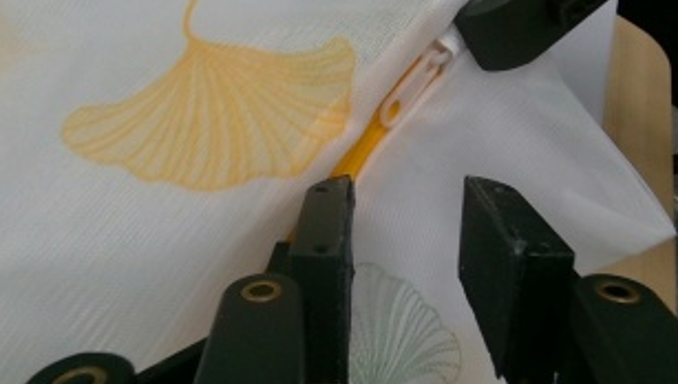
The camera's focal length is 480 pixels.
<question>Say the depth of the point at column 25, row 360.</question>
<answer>11 cm</answer>
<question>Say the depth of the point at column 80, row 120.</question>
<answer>14 cm</answer>
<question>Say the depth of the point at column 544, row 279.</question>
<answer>7 cm</answer>
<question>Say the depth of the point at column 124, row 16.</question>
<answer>16 cm</answer>
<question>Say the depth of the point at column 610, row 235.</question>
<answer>15 cm</answer>
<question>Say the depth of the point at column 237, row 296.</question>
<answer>7 cm</answer>
